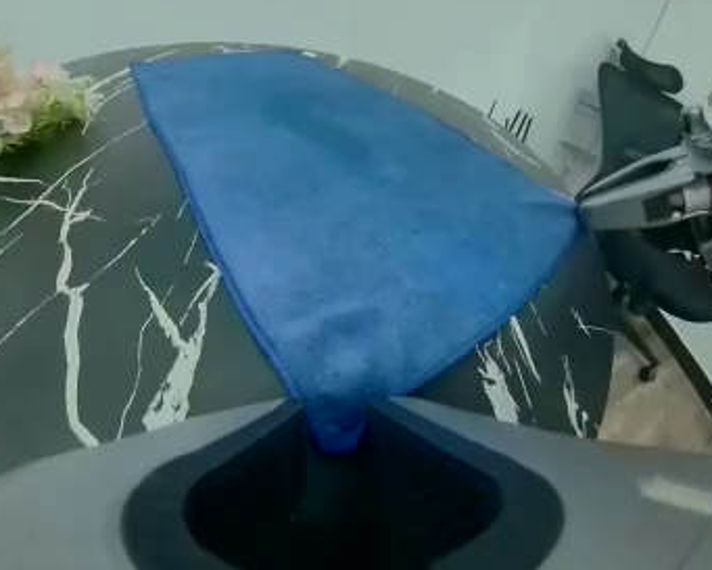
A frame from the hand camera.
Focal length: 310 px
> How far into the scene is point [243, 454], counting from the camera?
Estimated at 7.5 cm.
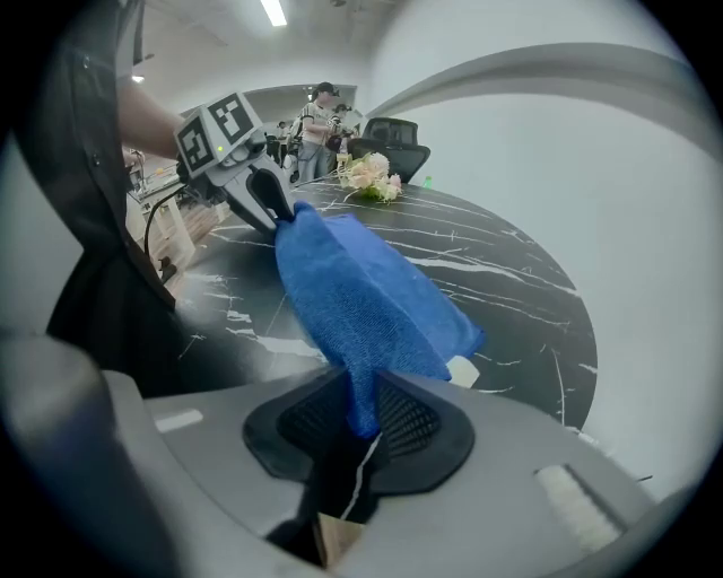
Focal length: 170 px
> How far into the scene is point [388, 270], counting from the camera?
Estimated at 19.4 cm.
